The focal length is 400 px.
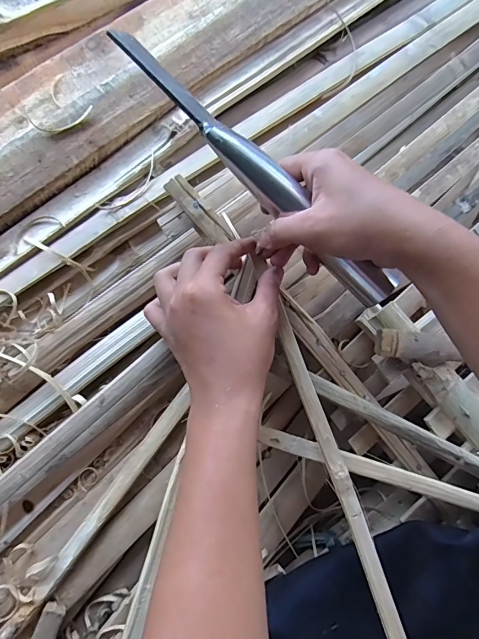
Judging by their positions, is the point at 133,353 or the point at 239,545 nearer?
the point at 239,545

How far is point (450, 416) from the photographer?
0.35 meters

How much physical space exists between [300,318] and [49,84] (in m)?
0.32

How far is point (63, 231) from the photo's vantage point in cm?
35.7

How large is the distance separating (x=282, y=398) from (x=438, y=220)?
21.0cm

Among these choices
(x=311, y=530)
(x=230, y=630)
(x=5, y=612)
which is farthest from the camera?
(x=311, y=530)

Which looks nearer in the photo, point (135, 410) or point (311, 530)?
point (135, 410)

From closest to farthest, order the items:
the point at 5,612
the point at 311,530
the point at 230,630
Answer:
1. the point at 230,630
2. the point at 5,612
3. the point at 311,530

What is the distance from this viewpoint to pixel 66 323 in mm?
353

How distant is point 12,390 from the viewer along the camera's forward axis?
1.113ft

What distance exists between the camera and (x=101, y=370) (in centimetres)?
35.8

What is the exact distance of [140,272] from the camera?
0.37m

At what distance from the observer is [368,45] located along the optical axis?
17.00 inches

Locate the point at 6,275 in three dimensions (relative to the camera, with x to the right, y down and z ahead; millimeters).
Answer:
(-201, -38, 346)

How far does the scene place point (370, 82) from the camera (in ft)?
1.26

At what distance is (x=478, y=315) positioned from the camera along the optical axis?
0.812 ft

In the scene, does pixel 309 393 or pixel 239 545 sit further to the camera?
pixel 309 393

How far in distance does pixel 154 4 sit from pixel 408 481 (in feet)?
1.69

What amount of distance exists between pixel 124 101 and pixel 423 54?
0.958 ft

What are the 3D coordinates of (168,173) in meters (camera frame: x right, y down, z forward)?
(-0.068, -0.138, 0.381)

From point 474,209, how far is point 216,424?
33.2 centimetres

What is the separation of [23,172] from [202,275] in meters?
0.20

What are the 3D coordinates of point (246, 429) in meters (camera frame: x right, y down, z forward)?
(0.005, 0.073, 0.267)
